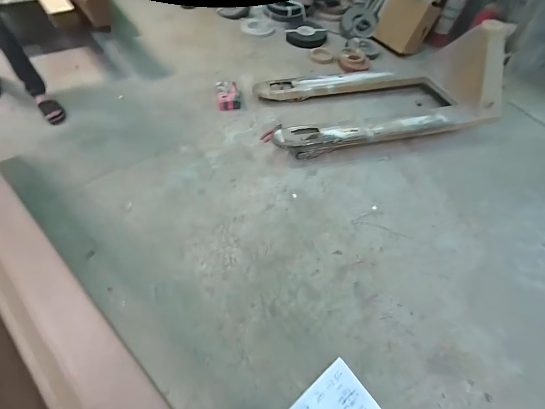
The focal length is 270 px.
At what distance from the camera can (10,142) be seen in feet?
4.482

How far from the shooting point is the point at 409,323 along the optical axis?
1.094 metres

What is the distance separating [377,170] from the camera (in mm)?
1577

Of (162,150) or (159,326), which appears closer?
(159,326)

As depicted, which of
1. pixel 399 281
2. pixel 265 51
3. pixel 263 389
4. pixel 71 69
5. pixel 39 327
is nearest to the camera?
pixel 39 327

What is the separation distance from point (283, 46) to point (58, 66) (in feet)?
5.473

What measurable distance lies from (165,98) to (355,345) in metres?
1.725

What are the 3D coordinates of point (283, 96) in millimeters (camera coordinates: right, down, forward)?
(71, -695, 1764)

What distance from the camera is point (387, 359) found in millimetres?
1018

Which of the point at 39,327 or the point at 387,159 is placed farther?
the point at 387,159

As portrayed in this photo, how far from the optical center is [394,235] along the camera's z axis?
4.211 feet

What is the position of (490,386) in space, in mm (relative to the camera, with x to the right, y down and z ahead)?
(781, 651, 978)

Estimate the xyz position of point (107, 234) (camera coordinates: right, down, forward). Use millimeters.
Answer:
(-743, 134, 1228)

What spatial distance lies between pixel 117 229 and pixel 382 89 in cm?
194.2

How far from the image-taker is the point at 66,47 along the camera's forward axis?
199.4cm

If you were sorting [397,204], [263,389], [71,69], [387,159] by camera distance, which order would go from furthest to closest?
[71,69] > [387,159] > [397,204] > [263,389]

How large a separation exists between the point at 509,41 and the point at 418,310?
1.670m

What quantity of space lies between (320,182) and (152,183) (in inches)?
34.51

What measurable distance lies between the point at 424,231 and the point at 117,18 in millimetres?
2675

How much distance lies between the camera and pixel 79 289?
559mm

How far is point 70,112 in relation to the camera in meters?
1.588

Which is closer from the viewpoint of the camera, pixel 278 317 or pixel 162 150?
pixel 278 317

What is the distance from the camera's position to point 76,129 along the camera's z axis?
1550mm
